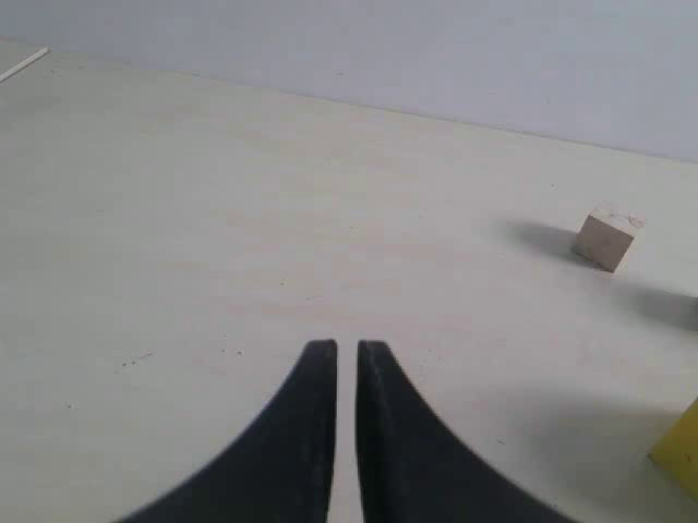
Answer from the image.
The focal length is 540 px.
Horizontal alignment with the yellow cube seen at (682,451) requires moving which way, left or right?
right
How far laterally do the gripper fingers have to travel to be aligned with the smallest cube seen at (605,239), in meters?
right by 0.215
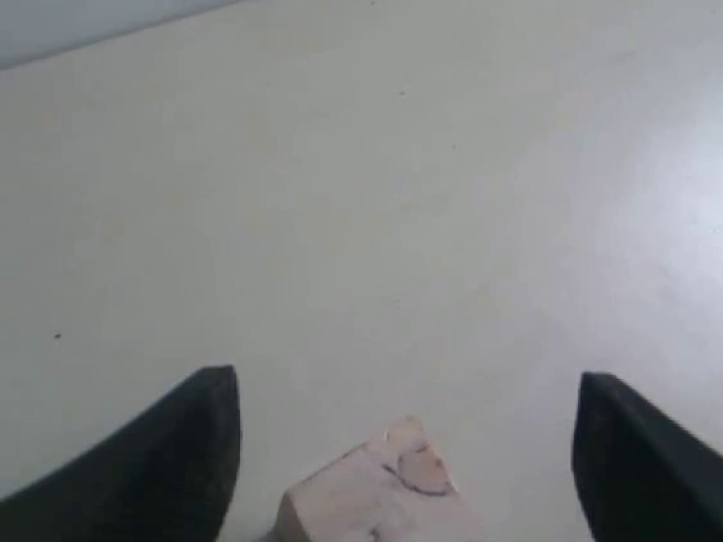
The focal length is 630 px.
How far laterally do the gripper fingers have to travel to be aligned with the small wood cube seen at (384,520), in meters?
left by 0.007
